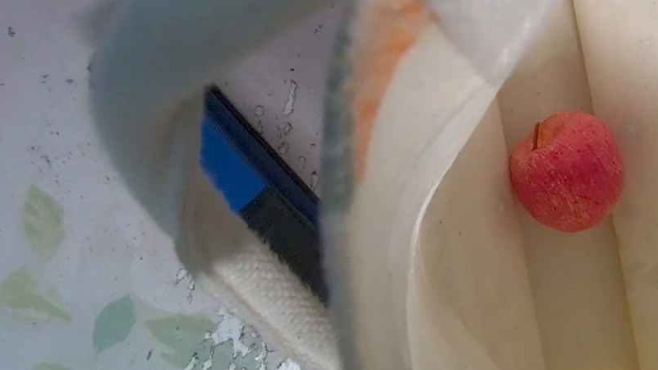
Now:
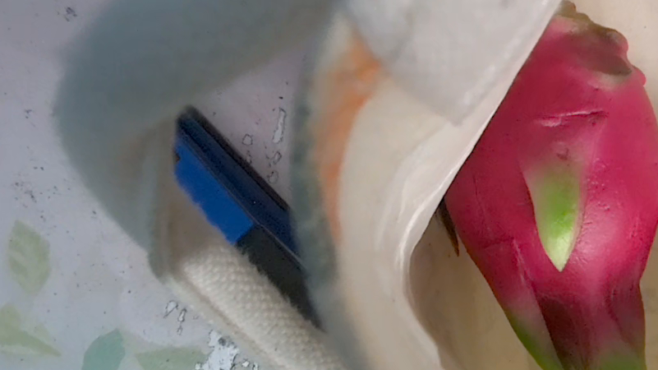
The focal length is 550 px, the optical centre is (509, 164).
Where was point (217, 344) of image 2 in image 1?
[226, 313]
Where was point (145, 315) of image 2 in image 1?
[156, 282]
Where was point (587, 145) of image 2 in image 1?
moved
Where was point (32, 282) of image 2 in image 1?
[46, 246]
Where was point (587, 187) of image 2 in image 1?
moved
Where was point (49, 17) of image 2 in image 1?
out of view
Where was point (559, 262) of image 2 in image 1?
moved
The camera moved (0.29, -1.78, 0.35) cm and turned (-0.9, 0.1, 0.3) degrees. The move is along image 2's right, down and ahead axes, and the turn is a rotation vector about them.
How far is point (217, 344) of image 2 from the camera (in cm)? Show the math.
Match in image 1: (226, 313)
Lens distortion: small, but non-square pixels can throw off triangulation
Depth ≈ 28.0 cm
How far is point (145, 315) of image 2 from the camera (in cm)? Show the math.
Match in image 1: (156, 282)
Lens distortion: small, but non-square pixels can throw off triangulation
Depth ≈ 26.7 cm
